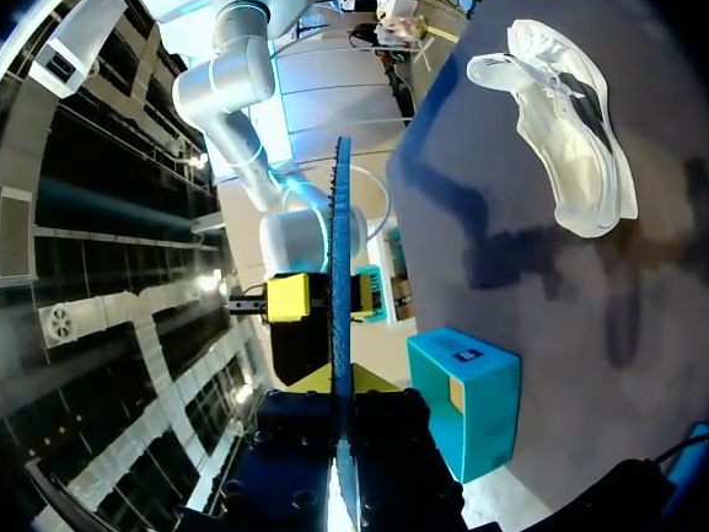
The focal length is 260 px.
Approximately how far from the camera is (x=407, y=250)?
3.362 ft

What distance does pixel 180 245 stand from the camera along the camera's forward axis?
5.04 m

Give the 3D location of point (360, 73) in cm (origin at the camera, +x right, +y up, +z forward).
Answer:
(8.4, 196.2, 211.4)

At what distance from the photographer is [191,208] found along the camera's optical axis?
18.102 ft

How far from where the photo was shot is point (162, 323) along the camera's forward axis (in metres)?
4.25

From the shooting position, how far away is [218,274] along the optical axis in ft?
21.47

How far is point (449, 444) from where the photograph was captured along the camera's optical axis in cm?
56.0

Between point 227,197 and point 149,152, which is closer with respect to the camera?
point 227,197

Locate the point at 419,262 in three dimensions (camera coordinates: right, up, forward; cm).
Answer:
(23.4, 1.3, 91.5)

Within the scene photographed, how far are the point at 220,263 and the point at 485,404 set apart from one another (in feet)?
24.20

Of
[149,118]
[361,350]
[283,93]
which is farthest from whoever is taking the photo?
[149,118]

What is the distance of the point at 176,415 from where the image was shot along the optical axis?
3836mm

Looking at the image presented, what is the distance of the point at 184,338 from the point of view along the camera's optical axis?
4.88 meters

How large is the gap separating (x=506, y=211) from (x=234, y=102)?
0.52 metres

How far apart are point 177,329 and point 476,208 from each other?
611.3cm

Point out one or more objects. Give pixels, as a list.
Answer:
- white shoe (562, 136)

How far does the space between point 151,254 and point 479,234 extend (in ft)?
19.00

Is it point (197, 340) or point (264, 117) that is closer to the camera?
point (264, 117)
